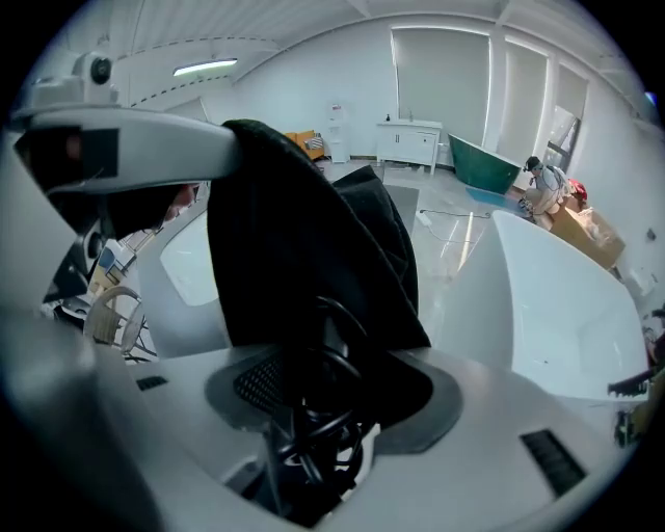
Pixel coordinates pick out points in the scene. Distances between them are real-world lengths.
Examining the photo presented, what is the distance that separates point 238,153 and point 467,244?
162.8 centimetres

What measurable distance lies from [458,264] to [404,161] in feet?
7.092

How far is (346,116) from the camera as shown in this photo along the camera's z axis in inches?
95.08

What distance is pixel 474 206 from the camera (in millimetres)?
1476

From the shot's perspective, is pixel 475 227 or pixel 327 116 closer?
pixel 475 227

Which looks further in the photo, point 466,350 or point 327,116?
point 327,116

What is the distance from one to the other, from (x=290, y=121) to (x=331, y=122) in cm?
120.3

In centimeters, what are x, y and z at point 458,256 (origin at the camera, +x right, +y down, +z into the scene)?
(102.4, -4.7, 106.4)

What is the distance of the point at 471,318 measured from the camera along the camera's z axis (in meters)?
0.481

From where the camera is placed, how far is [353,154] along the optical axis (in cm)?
298.8

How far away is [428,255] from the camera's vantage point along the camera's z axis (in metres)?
1.122

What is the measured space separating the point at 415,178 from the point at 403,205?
249.0 cm

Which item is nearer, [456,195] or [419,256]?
[419,256]

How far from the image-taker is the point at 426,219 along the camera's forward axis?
1.412 meters

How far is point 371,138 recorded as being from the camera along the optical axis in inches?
102.18

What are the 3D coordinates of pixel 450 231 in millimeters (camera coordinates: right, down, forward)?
(1118, -291, 1260)

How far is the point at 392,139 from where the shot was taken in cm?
209.0

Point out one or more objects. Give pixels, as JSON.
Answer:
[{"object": "bag", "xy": [302, 240]}]
